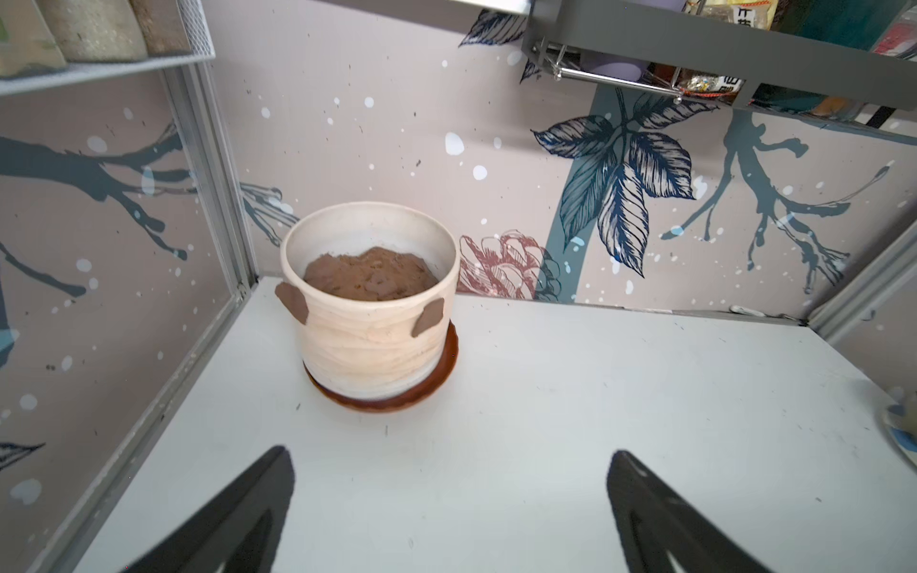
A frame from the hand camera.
gripper advance to level with the brown saucer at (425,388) - 25.7 cm
the ceramic pot at (370,347) forward distance from tips along the gripper's pointing direction - 19.9 cm
left/right shift for the brown saucer - left: 3.6 cm
